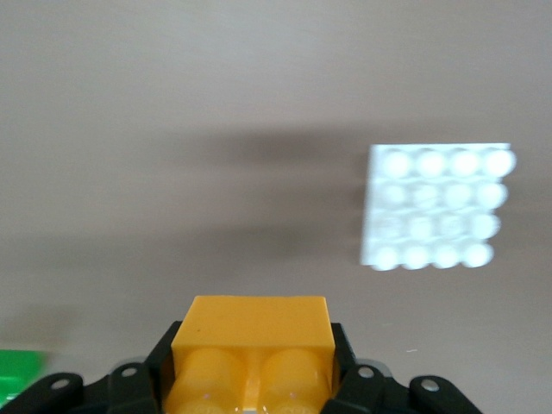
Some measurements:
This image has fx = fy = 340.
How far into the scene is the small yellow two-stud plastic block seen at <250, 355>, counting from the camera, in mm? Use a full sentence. The z-distance from the camera to the small yellow two-stud plastic block seen at <250, 355> is 123 millimetres.
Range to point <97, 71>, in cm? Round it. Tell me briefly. The distance between the lens and point <97, 71> is 28 centimetres.
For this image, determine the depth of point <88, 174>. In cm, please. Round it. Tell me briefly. The distance between the lens and point <88, 174> is 31 centimetres.
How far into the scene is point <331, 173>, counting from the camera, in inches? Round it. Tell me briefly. Point <331, 173> sits 13 inches from the camera.
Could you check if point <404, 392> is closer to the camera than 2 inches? nope
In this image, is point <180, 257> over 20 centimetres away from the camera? yep
